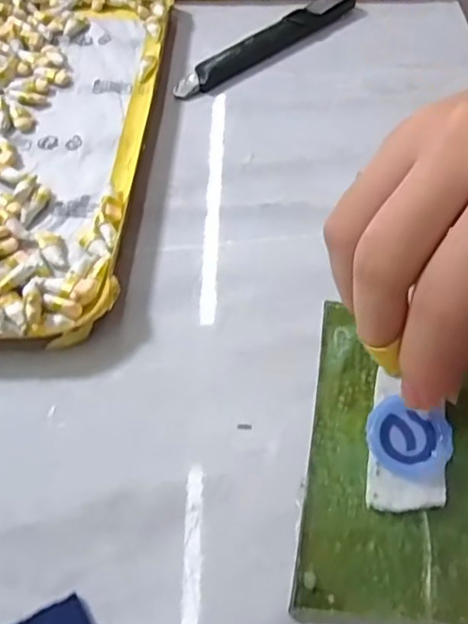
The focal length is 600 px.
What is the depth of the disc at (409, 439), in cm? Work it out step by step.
Endpoints: (399, 396), (399, 477)
Physical size ≈ 2.7 cm
Size in the image = 477 - 396 = 81 px
Depth = focal length · physical size / size in the image = 600 · 2.7 / 81 = 20.0 cm
